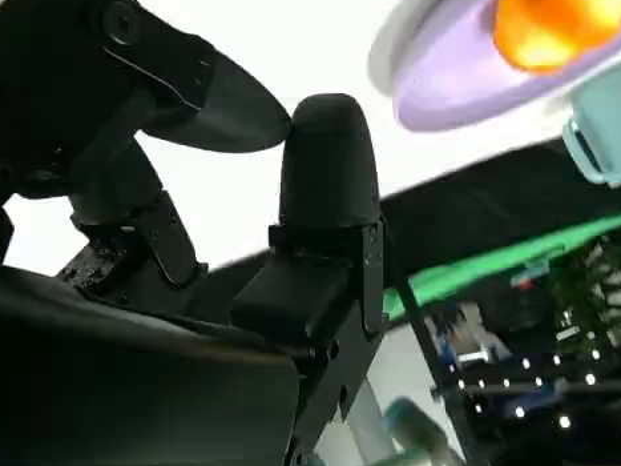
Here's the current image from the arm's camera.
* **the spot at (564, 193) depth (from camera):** 98.2 centimeters
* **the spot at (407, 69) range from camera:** 26.9 centimeters
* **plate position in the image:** (447, 85)
